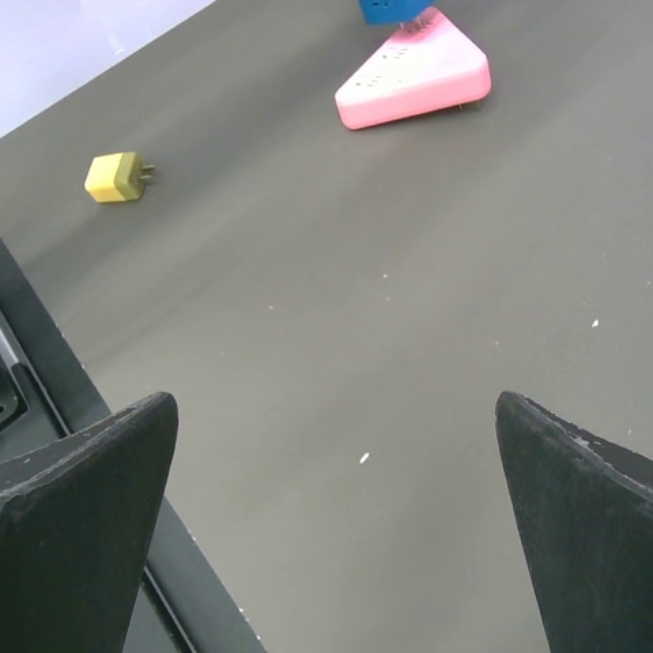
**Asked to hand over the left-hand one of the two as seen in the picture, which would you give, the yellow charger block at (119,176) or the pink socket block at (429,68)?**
the yellow charger block

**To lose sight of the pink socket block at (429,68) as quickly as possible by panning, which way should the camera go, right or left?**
left

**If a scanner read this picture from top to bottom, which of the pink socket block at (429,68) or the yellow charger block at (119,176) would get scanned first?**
the pink socket block

